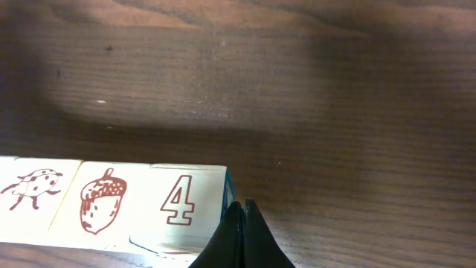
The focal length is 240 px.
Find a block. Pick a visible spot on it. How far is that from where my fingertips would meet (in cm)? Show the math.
Where the fingertips would meet: at (235, 221), depth ≈ 9.5 cm
Block: at (37, 179), depth ≈ 9.7 cm
Ahead = object depth − fingertip depth = 9.7 − 9.5 = 0.2 cm
Right of the fingertips ≈ -8.0 cm
Down from the fingertips ≈ -1.6 cm
Distance = √(ahead² + right² + down²) = √(0.2² + (-8.0)² + (-1.6)²) = 8.2 cm
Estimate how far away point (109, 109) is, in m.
0.151
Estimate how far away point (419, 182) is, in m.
0.126
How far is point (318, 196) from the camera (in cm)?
13.1
